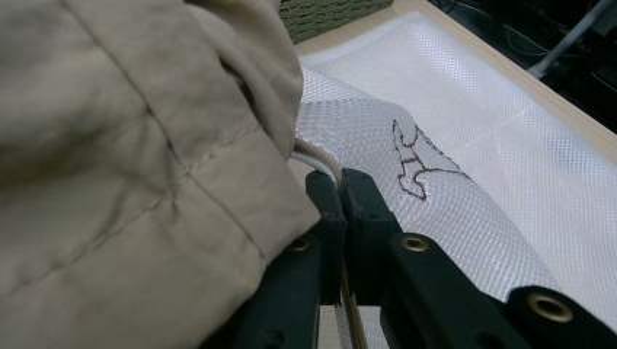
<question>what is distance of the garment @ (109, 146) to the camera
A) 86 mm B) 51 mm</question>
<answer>B) 51 mm</answer>
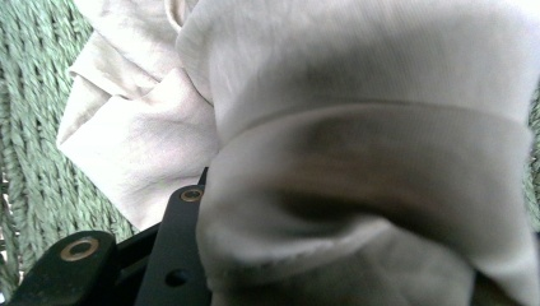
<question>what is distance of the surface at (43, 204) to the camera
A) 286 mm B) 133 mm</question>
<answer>B) 133 mm</answer>
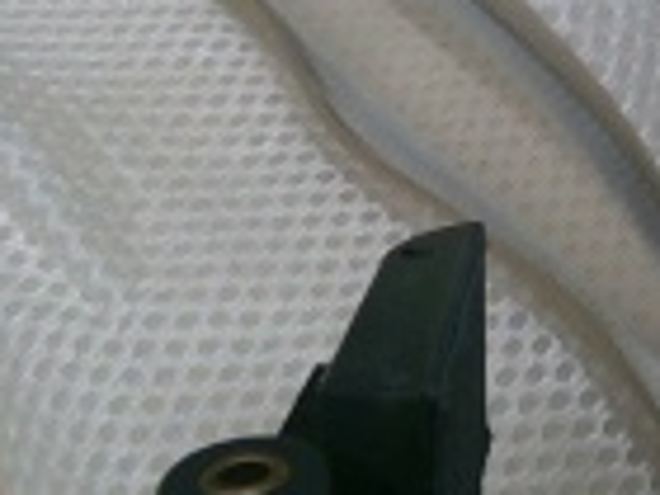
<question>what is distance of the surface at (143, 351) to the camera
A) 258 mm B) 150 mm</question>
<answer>B) 150 mm</answer>
